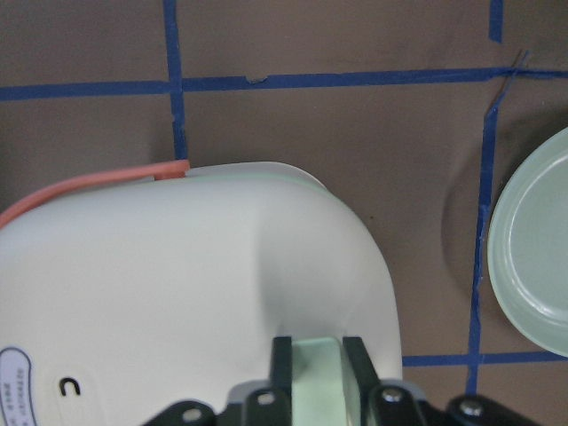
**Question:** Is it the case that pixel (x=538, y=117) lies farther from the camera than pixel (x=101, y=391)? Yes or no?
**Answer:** yes

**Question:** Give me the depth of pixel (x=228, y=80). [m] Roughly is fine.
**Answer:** about 0.32 metres

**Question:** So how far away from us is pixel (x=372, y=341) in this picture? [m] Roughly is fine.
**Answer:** about 0.17 metres

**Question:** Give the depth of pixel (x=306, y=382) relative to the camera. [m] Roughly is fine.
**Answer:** about 0.15 metres

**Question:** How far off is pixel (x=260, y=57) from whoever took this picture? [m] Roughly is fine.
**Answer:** about 0.31 metres

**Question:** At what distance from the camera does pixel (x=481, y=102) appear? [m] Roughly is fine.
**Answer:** about 0.32 metres

